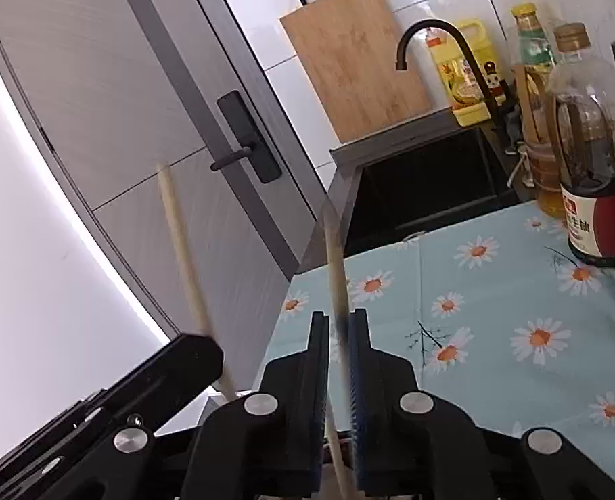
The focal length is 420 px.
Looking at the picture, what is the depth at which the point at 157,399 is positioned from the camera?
4.70 inches

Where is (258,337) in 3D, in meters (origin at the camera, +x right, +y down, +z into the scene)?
(-0.194, 0.349, 1.619)

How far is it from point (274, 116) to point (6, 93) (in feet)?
3.606

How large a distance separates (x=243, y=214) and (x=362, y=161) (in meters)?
0.450

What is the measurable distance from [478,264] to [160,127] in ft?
3.405

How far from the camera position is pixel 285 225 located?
1291 millimetres

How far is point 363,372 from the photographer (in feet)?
0.305

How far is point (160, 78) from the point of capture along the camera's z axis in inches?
43.11

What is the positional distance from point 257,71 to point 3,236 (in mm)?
1042

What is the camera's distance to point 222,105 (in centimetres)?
109.5

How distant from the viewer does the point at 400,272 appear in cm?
58.1

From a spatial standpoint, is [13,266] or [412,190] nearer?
[412,190]

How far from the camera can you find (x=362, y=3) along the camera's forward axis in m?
0.846

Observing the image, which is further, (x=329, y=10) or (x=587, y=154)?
(x=329, y=10)

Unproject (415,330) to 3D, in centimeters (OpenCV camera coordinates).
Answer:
(12.5, 9.6, 47.2)

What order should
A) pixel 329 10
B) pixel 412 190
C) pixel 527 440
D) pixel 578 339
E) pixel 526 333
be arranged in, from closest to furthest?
pixel 527 440 < pixel 578 339 < pixel 526 333 < pixel 329 10 < pixel 412 190

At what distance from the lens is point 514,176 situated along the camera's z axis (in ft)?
2.074

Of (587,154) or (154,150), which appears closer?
(587,154)

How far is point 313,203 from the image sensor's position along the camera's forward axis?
4.000 feet

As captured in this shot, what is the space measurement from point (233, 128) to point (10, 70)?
3.147ft

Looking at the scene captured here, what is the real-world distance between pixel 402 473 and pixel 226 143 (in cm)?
118.6

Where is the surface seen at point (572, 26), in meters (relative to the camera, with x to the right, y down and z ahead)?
(0.245, -0.206, 0.288)

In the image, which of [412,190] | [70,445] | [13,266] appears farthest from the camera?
[13,266]
